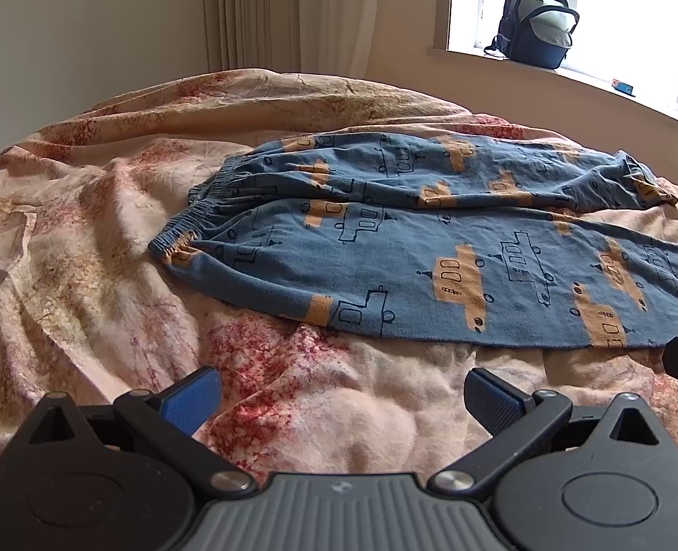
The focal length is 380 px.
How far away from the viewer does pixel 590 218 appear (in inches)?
14.40

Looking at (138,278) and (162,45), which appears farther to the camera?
(162,45)

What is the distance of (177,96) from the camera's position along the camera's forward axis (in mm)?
600

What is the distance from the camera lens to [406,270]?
297mm

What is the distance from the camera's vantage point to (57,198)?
0.408 m

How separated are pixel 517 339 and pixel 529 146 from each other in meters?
0.355

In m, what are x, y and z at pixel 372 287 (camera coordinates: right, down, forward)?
(0.025, 0.009, 0.285)

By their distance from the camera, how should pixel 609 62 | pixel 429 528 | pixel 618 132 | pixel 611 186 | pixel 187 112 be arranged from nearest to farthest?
pixel 429 528 < pixel 611 186 < pixel 187 112 < pixel 618 132 < pixel 609 62

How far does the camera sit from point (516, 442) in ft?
0.218

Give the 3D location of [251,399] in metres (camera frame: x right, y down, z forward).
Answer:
(-0.051, 0.072, 0.212)

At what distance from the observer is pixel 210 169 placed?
443mm

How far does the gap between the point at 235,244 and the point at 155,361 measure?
13.0 centimetres

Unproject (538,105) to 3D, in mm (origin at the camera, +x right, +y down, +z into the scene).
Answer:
(878, -752, 1400)

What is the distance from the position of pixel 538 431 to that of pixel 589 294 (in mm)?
272

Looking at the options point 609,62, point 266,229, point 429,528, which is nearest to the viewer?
point 429,528

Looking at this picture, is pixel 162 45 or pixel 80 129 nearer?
pixel 80 129

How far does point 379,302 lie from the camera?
273mm

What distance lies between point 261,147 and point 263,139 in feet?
0.314

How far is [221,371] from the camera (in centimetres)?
23.2

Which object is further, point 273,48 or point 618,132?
point 273,48

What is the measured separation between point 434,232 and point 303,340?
168 millimetres

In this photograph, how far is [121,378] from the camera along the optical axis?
0.217m

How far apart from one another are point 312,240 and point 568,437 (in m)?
0.265
